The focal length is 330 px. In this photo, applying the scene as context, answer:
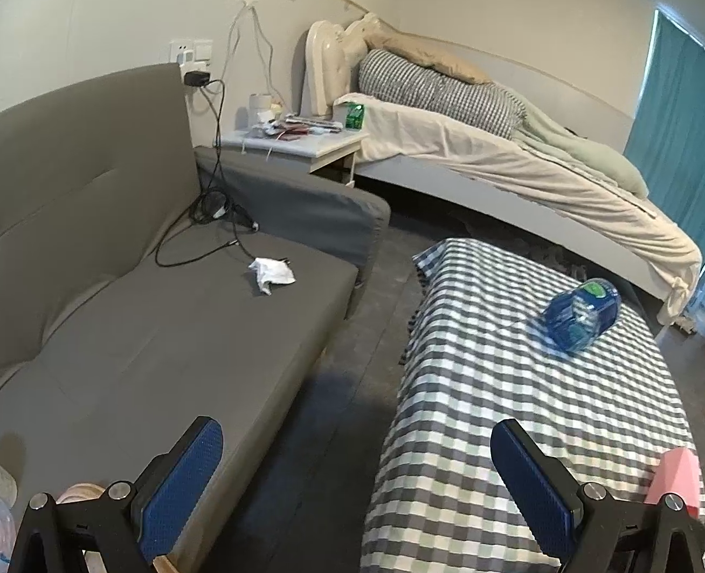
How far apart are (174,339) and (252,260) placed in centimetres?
26.1

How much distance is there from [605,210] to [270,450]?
1516mm

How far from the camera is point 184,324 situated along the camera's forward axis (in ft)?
1.720

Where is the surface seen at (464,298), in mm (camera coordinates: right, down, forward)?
(123, 12, 352)

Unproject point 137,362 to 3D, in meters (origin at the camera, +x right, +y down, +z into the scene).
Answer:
(-0.350, 0.112, 0.445)

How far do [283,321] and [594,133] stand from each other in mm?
2894

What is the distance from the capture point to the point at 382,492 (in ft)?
0.656

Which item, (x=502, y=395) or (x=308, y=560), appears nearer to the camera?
(x=502, y=395)

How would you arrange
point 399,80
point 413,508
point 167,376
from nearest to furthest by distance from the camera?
1. point 413,508
2. point 167,376
3. point 399,80

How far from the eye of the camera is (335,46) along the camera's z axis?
4.028ft

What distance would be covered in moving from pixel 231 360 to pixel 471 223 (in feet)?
5.228

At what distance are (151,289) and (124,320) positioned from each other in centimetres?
9.3

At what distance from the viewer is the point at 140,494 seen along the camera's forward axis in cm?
5.7

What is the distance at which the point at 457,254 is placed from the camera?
1.423ft

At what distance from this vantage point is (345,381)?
848 millimetres

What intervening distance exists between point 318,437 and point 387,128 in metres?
1.212

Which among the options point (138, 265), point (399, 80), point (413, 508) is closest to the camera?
point (413, 508)

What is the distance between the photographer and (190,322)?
529 millimetres

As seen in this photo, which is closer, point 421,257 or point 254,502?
point 421,257

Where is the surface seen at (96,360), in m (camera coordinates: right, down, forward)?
(-0.432, 0.109, 0.425)

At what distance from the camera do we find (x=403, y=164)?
52.93 inches

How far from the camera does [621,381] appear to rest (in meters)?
0.285
